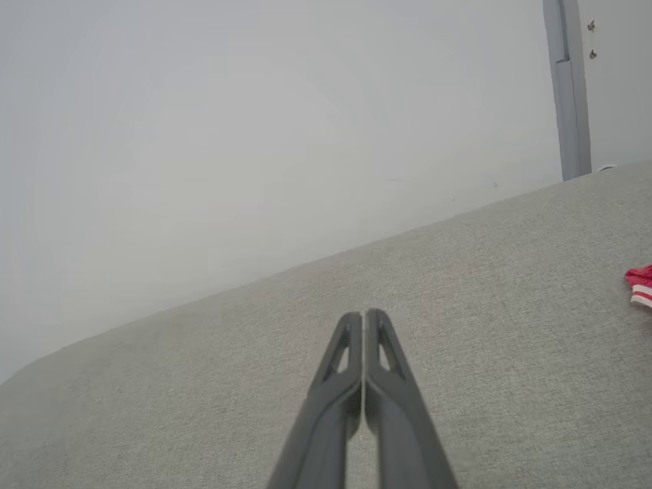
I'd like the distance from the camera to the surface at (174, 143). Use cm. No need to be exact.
61 cm
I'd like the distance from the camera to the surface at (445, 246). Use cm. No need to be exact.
38 cm
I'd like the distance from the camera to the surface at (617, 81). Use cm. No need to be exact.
56 cm
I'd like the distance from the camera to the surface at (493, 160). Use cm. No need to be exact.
58 cm
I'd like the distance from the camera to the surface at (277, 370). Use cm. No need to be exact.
32 cm
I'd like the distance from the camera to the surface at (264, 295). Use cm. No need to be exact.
46 cm
